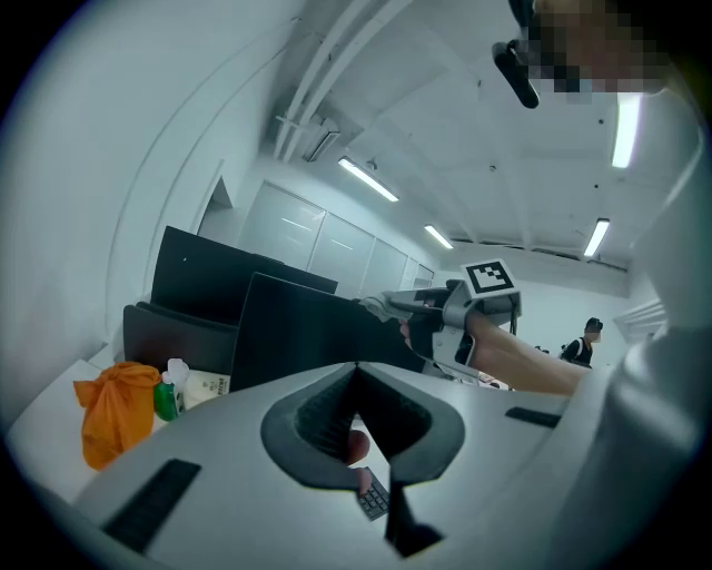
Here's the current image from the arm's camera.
I want to know how far pixel [476, 328] is from the camera. Roughly is fine. -> Approximately 18 cm
What's the depth of pixel [453, 222] in this frame? Roughly is fine. -> Approximately 396 cm
In the actual world, pixel [369, 144] is how far from pixel [505, 228]? Roughly is fine. -> Approximately 365 cm
Camera-to-pixel [335, 360] range? Roughly is fine. -> Approximately 35 cm
For this image, determine the depth of the monitor at pixel [296, 334]. Roughly is fine. -> Approximately 31 cm
